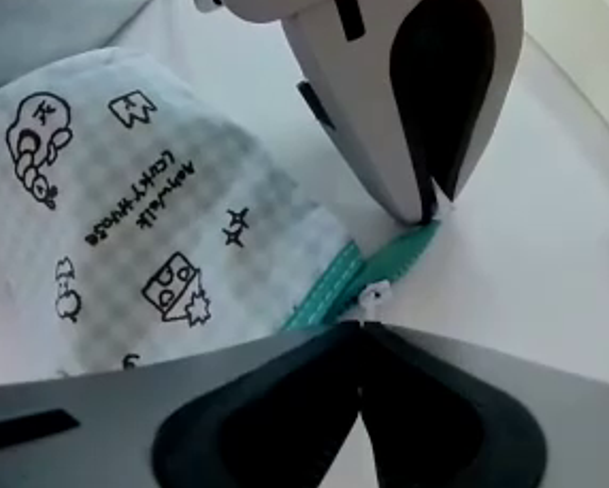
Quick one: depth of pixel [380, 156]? The z-distance from the camera to pixel [380, 156] is 11.5 centimeters.
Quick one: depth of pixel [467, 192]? The z-distance from the camera to pixel [467, 192] is 14.7 centimeters.
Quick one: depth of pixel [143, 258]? The z-distance from the camera to pixel [143, 258] is 12.5 centimeters.
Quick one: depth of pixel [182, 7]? The z-distance from the camera to pixel [182, 7] is 22.8 centimeters.
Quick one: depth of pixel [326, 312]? The z-distance from the camera to pixel [326, 312] is 12.6 centimeters.
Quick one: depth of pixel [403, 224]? The z-distance from the camera to pixel [403, 224] is 14.0 centimeters.
